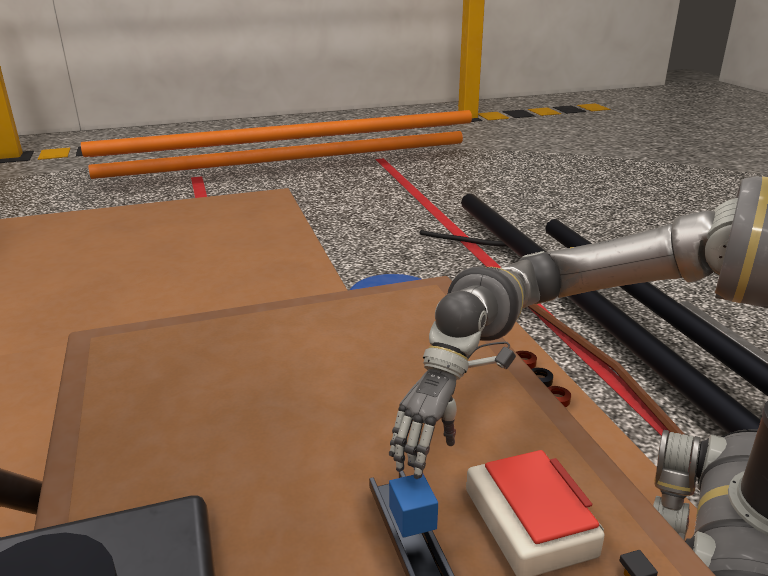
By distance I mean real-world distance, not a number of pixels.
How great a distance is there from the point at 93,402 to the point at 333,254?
8.438ft

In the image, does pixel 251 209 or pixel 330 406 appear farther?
pixel 251 209

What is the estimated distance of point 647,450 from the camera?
2.35 m

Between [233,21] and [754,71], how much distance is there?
18.532ft

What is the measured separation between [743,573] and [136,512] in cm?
105.5

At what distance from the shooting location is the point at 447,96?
23.288ft

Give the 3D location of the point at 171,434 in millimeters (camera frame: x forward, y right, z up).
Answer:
(1178, -369, -254)

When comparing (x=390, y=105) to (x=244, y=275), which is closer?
(x=244, y=275)

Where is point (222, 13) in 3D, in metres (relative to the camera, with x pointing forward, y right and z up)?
(6.098, -1.451, 2.466)

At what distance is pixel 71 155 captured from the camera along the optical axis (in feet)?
18.05

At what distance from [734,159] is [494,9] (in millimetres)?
2869

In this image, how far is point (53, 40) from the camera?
579.2 centimetres

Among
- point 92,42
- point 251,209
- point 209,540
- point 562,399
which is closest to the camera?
point 209,540

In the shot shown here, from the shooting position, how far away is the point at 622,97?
7301 mm

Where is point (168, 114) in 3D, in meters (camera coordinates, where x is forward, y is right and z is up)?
(6.339, -2.013, 1.621)

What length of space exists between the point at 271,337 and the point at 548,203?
132.43 inches

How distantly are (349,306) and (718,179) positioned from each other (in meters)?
4.22

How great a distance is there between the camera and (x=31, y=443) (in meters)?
2.36

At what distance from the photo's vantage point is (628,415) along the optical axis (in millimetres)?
2517

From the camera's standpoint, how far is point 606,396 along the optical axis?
2.62m

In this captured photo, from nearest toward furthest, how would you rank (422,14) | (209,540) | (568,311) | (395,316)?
1. (209,540)
2. (395,316)
3. (568,311)
4. (422,14)

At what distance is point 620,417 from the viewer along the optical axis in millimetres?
2507
